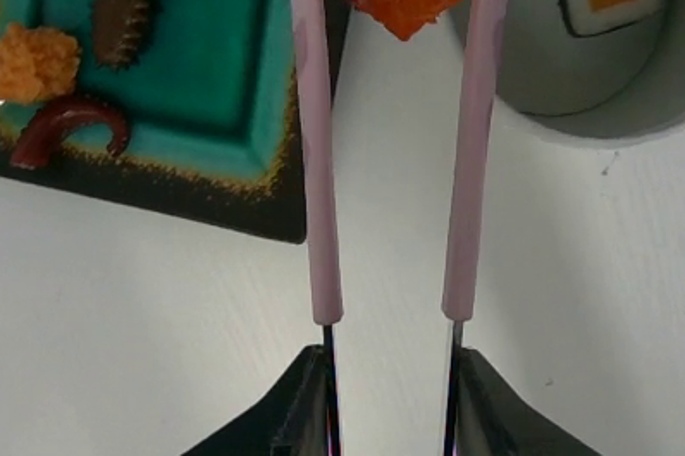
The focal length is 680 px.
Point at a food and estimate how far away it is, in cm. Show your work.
Position in the image: (33, 64)
Opposite edges: (8, 26), (8, 100)
Span in pixels = 100 - 26 = 74 px
Physical span ≈ 3.5 cm
Depth = focal length * physical span / span in pixels = 680 * 3.5 / 74 = 32.2 cm
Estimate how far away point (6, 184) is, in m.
0.381
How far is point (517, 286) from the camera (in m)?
0.370
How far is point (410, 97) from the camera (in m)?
0.347
